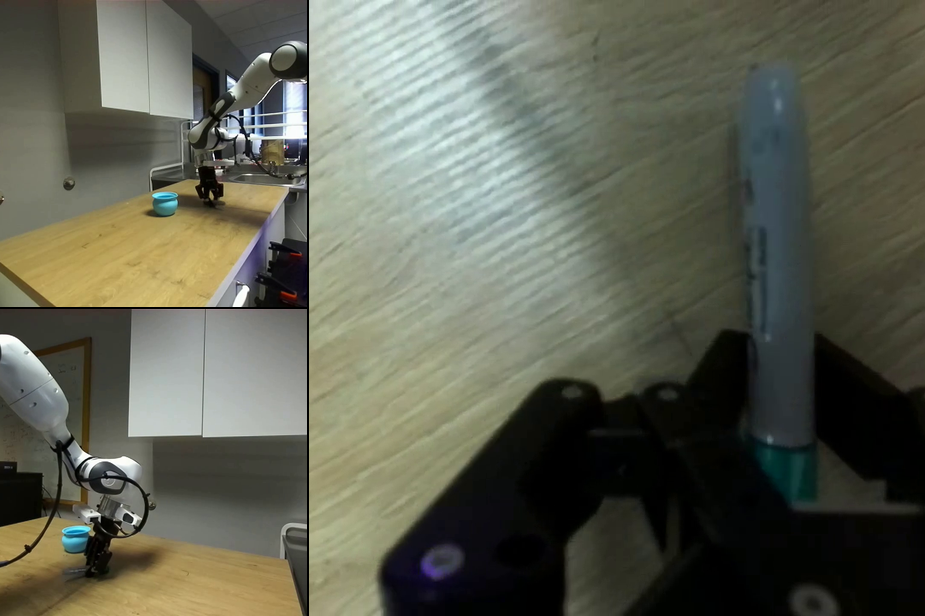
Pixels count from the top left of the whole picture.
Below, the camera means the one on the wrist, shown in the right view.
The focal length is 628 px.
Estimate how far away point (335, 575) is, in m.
0.165
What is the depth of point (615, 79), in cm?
16.9
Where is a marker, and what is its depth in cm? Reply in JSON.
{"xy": [776, 240], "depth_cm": 14.7}
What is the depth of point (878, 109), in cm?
17.3
